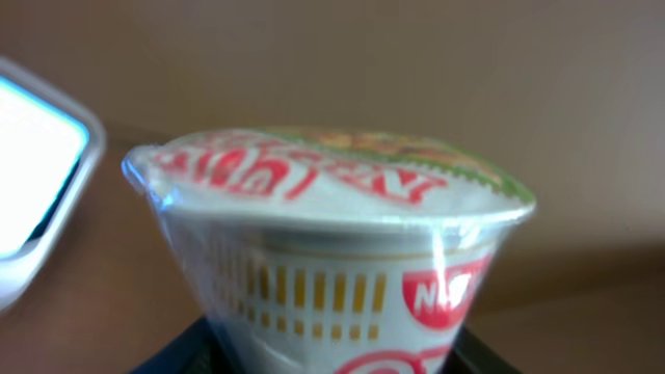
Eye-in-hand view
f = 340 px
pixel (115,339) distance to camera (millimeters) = 291
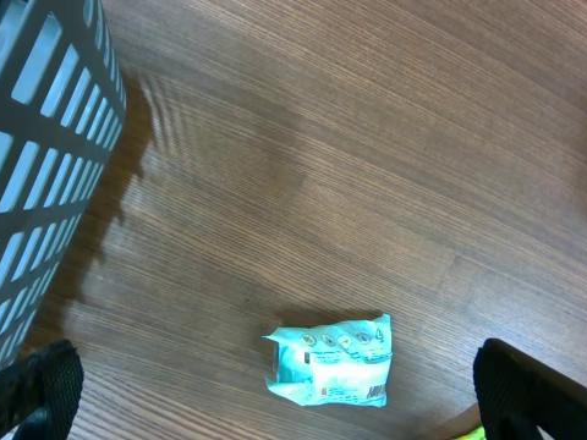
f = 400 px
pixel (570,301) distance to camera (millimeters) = 407
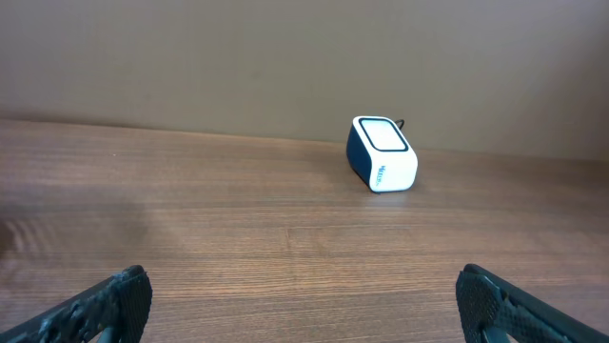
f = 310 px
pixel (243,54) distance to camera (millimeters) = 540
